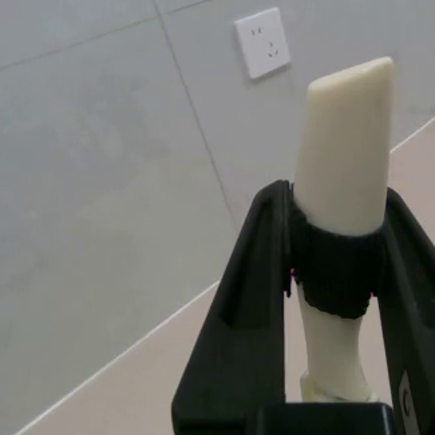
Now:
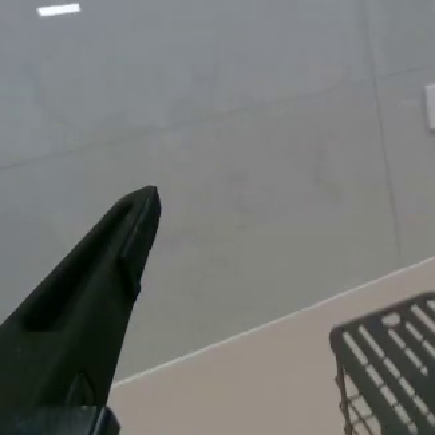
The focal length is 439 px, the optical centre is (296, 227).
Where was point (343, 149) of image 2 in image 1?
[134, 123]
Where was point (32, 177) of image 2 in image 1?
out of view
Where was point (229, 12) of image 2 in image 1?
out of view
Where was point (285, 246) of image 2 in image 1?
[79, 277]
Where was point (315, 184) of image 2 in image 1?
[103, 180]
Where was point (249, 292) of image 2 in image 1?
[38, 354]
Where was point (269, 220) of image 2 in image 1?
[41, 248]
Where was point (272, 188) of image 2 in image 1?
[32, 202]
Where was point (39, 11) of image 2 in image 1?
out of view
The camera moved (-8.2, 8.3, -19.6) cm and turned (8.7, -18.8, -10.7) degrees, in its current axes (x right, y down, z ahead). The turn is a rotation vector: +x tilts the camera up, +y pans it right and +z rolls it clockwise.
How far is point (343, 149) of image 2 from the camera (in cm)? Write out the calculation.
Same point in image 1: (134, 123)
Lens distortion: small
Corrected for the turn = (134, 123) rotated by (-8.7, 18.8, 10.7) degrees = (300, 182)
Shift in x = 300 − 343 = -43 px
Pixels from centre = 300 − 296 = 4 px
Depth = (focal length × move right − pixels from centre × move ahead) ÷ shift = (439 × (-8.2) − 4 × (-19.6)) ÷ (-43) = (-3599.8 − (-78.4)) ÷ (-43) = -3521.4 ÷ (-43) = 81.9 cm
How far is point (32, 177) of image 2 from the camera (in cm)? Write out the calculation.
Same point in image 1: out of view, so can't triangulate
Depth by eye ≈ 62.0 cm
